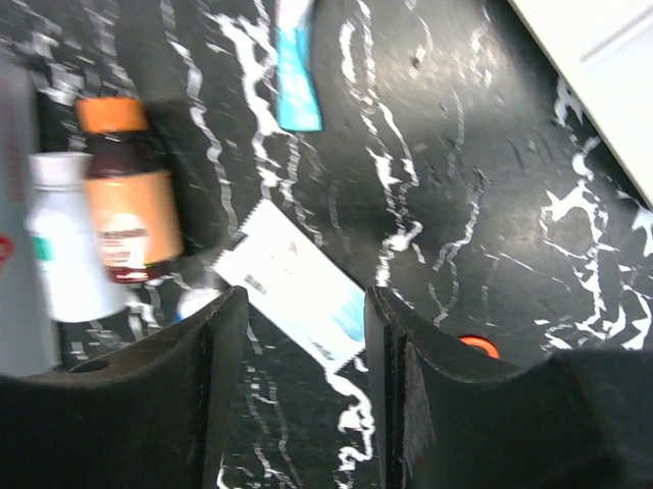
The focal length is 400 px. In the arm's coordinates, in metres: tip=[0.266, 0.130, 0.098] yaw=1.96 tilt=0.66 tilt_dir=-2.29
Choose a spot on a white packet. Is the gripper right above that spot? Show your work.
White packet: pixel (297, 295)
Spot straight below the gripper: (356, 237)
Error right in the image ~ -0.034 m
Error up in the image ~ -0.039 m
Image right, in the arm's axes = (cos(yaw), sin(yaw)) = (cos(1.96), sin(1.96)) = (-0.379, 0.925)
Image up, in the arm's axes = (-sin(yaw), cos(yaw)) = (-0.925, -0.379)
Move = error right * image right + error up * image up = -0.034 * (-0.379, 0.925) + (-0.039) * (-0.925, -0.379) = (0.049, -0.017) m
Target = tip + move = (0.266, 0.130) + (0.049, -0.017) = (0.315, 0.113) m
Length of the move = sqrt(0.049**2 + (-0.017)**2) = 0.052 m
Lined up (within 0.02 m)? 0.052 >= 0.02, so no
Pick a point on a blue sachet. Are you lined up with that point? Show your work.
Blue sachet: pixel (297, 61)
Spot straight below the gripper: (356, 237)
Error right in the image ~ -0.031 m
Error up in the image ~ 0.091 m
Image right, in the arm's axes = (cos(yaw), sin(yaw)) = (cos(1.96), sin(1.96)) = (-0.379, 0.925)
Image up, in the arm's axes = (-sin(yaw), cos(yaw)) = (-0.925, -0.379)
Move = error right * image right + error up * image up = -0.031 * (-0.379, 0.925) + 0.091 * (-0.925, -0.379) = (-0.072, -0.063) m
Target = tip + move = (0.266, 0.130) + (-0.072, -0.063) = (0.194, 0.067) m
Length of the move = sqrt((-0.072)**2 + (-0.063)**2) = 0.096 m
Lined up (within 0.02 m)? 0.096 >= 0.02, so no
